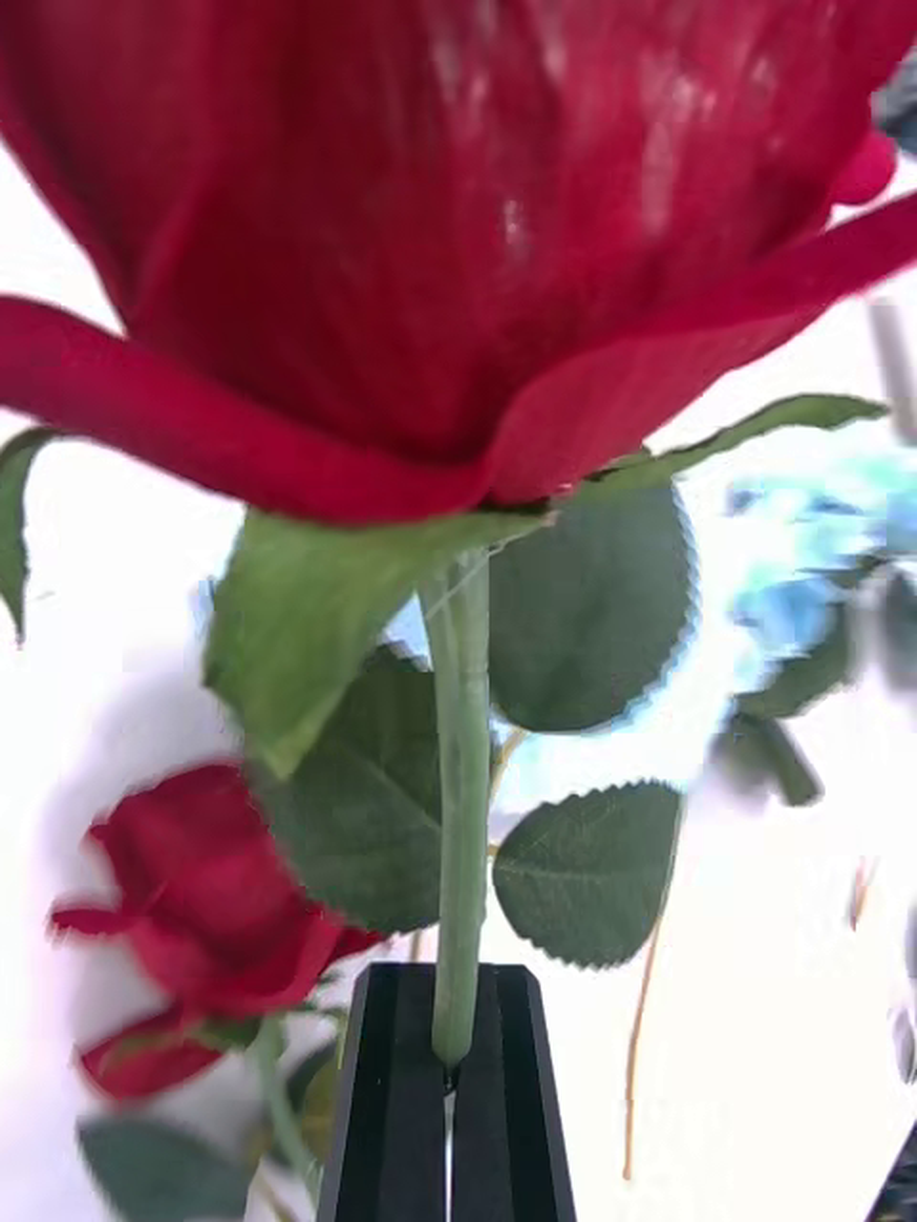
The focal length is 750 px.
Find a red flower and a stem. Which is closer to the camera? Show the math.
Red flower: at (201, 892), depth: about 17.0 cm
Stem: at (287, 1117), depth: about 23.2 cm
Depths: 17.0 < 23.2
Closer to the camera: red flower
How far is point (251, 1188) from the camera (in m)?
0.222
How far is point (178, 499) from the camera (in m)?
0.234
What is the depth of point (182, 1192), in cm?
21.0
